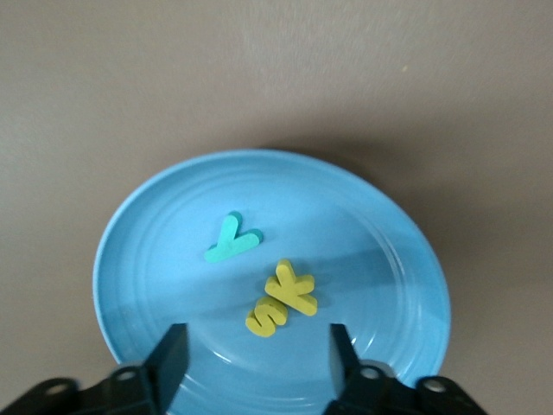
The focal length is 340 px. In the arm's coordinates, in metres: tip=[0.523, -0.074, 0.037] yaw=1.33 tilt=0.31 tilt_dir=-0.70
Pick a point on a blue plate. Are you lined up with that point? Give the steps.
Blue plate: at (321, 218)
Where the gripper would land: (269, 297)
Error right in the image ≈ 0.029 m
Error up in the image ≈ 0.049 m
Image right, in the arm's axes = (cos(yaw), sin(yaw)) = (cos(1.33), sin(1.33)) = (0.238, 0.971)
Image up, in the arm's axes = (-sin(yaw), cos(yaw)) = (-0.971, 0.238)
Move = error right × image right + error up × image up = 0.029 × (0.238, 0.971) + 0.049 × (-0.971, 0.238) = (-0.041, 0.040) m
Target = tip + move = (0.523, -0.074) + (-0.041, 0.040) = (0.482, -0.034) m
Length of the move = √((-0.041)² + 0.040²) = 0.057 m
Lined up (within 0.02 m)? 0.057 ≥ 0.02, so no
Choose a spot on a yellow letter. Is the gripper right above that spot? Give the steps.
Yellow letter: at (270, 313)
Where the gripper would land: (269, 297)
Error right in the image ≈ 0.000 m
Error up in the image ≈ -0.010 m
Image right, in the arm's axes = (cos(yaw), sin(yaw)) = (cos(1.33), sin(1.33)) = (0.238, 0.971)
Image up, in the arm's axes = (-sin(yaw), cos(yaw)) = (-0.971, 0.238)
Move = error right × image right + error up × image up = 0.000 × (0.238, 0.971) + (-0.010) × (-0.971, 0.238) = (0.010, -0.002) m
Target = tip + move = (0.523, -0.074) + (0.010, -0.002) = (0.533, -0.076) m
Length of the move = √(0.010² + (-0.002)²) = 0.010 m
Lined up (within 0.02 m)? 0.010 < 0.02, so yes
